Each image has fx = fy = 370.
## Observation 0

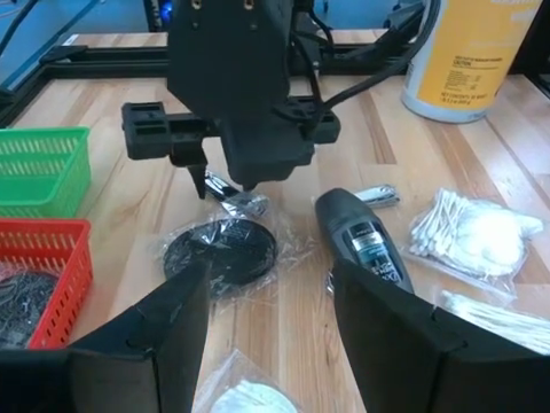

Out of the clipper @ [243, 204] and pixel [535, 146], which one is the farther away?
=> pixel [535, 146]
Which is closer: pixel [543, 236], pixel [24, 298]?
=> pixel [24, 298]
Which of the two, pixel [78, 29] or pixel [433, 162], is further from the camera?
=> pixel [78, 29]
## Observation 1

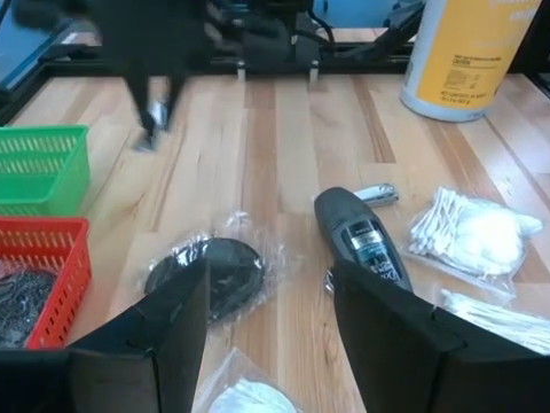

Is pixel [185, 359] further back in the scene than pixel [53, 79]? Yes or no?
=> no
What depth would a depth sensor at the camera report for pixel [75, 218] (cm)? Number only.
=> 26.9
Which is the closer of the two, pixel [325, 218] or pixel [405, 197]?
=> pixel [325, 218]
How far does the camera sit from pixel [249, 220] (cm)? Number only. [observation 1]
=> 35.2
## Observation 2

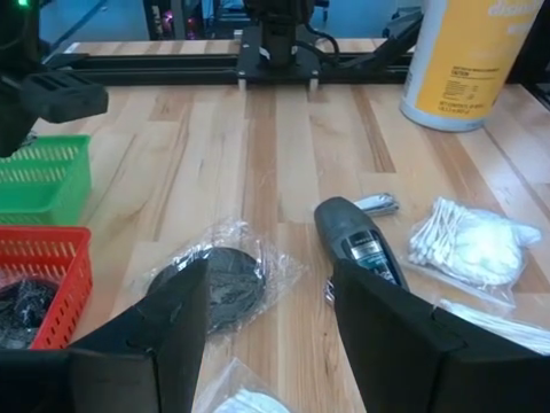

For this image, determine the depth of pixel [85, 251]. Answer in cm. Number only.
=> 26.7
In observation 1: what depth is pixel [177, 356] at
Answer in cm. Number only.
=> 6.6
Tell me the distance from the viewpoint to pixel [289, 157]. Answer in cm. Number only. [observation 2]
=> 44.0
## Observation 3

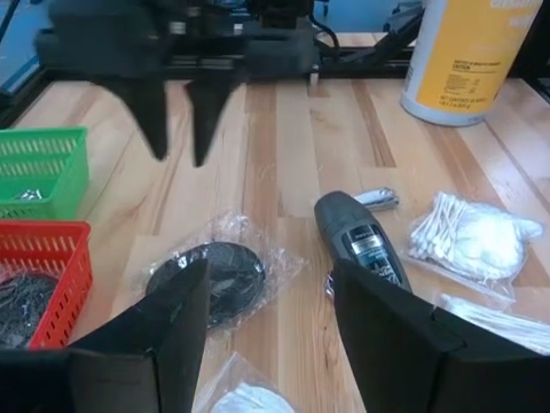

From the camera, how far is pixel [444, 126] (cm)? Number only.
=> 48.2
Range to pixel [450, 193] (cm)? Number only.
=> 39.1
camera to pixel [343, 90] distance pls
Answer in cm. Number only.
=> 55.0
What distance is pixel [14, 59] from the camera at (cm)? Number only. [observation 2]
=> 24.7
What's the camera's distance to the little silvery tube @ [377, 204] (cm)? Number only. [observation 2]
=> 36.5
